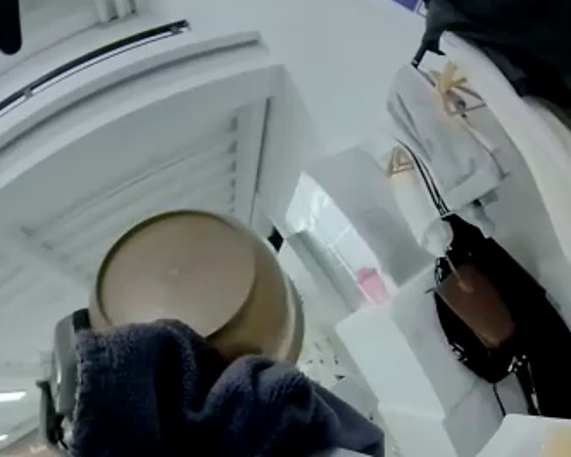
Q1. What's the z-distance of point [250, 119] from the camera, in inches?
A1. 76.3 inches

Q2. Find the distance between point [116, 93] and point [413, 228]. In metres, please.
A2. 1.523 metres

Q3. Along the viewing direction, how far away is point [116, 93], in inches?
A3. 47.8 inches

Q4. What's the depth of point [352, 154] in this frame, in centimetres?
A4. 133.2 centimetres

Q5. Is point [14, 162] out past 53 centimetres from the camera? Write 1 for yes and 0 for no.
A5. 1

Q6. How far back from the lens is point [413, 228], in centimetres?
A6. 95.3 centimetres

